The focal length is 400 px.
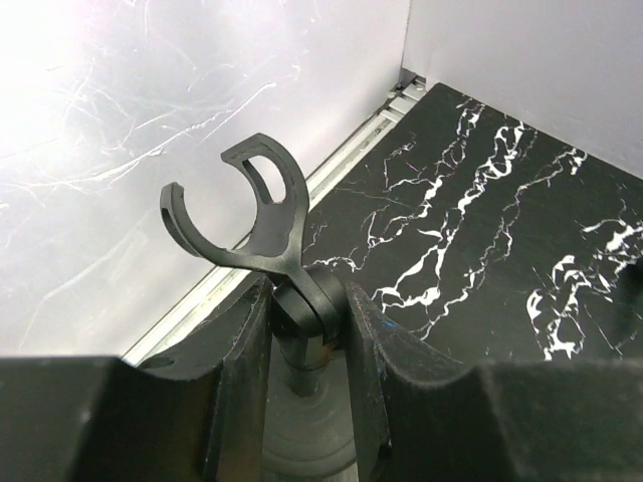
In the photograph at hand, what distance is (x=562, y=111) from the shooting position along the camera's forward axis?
40.7 centimetres

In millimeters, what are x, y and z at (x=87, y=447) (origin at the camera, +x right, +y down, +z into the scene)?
(-17, 15, 30)

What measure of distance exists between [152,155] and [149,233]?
0.227ft

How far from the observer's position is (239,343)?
86 millimetres

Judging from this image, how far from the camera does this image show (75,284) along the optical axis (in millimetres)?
282

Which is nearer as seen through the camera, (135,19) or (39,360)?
(39,360)

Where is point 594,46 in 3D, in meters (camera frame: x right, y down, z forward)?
(0.253, -0.178, 0.351)

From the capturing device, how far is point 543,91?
407mm

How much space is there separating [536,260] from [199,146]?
311 millimetres

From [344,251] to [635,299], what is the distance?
255 mm

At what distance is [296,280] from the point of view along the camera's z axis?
124mm

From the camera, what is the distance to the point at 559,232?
0.371 meters

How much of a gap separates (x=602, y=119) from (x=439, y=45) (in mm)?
188

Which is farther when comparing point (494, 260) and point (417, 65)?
point (417, 65)

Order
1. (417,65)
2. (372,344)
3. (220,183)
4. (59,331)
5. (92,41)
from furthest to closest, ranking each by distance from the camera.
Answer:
(417,65) > (220,183) > (59,331) > (92,41) > (372,344)

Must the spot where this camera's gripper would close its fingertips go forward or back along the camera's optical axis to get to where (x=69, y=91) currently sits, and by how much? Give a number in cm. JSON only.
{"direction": "forward", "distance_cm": 5.8}

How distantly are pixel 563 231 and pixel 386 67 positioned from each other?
272mm

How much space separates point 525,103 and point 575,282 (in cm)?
20.5

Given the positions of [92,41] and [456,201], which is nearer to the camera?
[92,41]

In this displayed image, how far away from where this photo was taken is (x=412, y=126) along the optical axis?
17.53 inches

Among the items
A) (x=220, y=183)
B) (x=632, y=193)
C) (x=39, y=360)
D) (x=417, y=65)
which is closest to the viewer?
(x=39, y=360)

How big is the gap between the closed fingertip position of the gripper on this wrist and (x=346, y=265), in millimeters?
218

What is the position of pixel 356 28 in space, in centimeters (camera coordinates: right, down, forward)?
(4.1, -21.0, 38.1)

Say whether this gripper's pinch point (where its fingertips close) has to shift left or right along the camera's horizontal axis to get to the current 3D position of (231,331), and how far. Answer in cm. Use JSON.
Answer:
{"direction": "left", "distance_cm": 1.8}

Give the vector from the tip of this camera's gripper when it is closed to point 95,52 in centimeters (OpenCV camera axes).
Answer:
(-11.4, -12.0, 5.7)

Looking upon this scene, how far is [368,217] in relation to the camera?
0.389 meters

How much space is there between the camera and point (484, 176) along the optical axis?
0.407 metres
